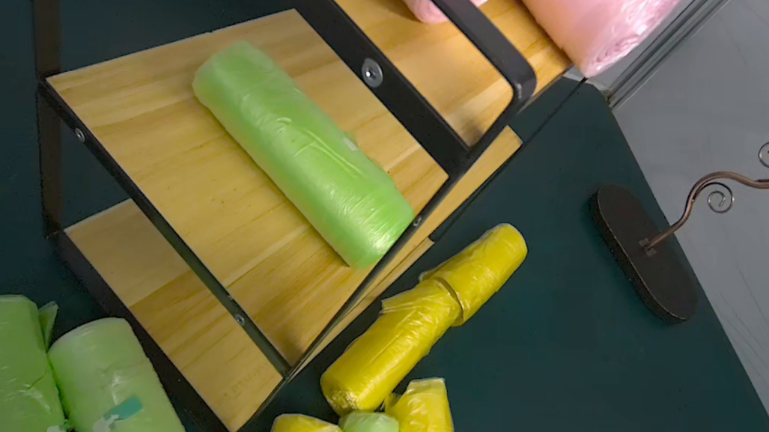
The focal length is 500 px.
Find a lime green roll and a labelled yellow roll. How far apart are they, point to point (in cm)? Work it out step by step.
Lime green roll: at (346, 195), depth ≈ 28.0 cm
Labelled yellow roll: at (381, 357), depth ≈ 42.7 cm
Gap in the image plane ≈ 12.7 cm
Depth gap = 42.7 - 28.0 = 14.7 cm
Distance = √(gap in the image plane² + depth gap²) = √(12.7² + 14.7²) = 19.4 cm
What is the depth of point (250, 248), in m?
0.277
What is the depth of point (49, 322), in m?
0.339
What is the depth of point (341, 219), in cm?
27.9
